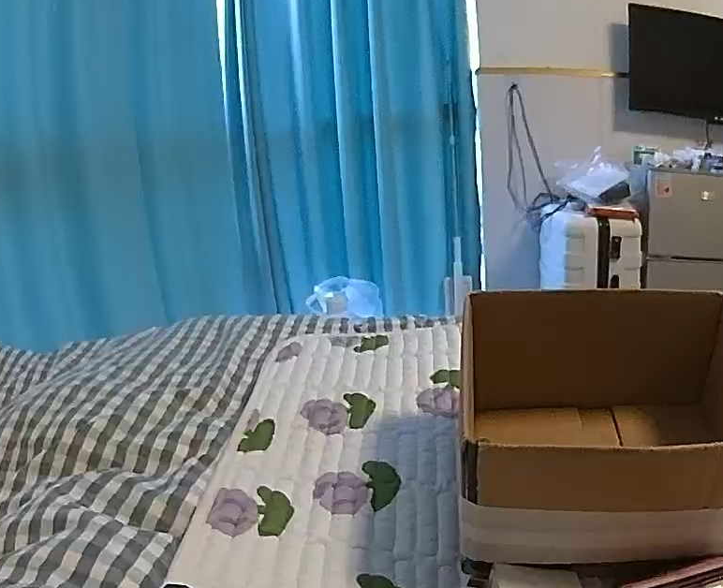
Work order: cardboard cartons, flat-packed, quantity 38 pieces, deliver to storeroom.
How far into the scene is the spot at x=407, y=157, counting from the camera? approximately 2.24 m
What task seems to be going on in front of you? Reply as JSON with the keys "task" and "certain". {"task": "possibly packing or unpacking an open cardboard box by a bed", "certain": false}
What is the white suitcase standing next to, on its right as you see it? The white suitcase is standing next to a grey fridge-like cabinet.
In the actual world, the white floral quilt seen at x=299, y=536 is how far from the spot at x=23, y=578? approximately 0.18 m
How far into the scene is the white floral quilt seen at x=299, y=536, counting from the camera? approximately 0.34 m
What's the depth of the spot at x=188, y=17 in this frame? approximately 1.80 m
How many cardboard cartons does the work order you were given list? The work order lists 38 pieces.
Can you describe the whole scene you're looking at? I'm looking at a bedroom with blue curtains drawn across the far side and a bed covered in checked bedding and a white quilted cover with purple flowers. An open, empty-looking cardboard box is in the right foreground. Behind it are a white suitcase, a grey fridge-like cabinet and a dark wall-mounted screen.
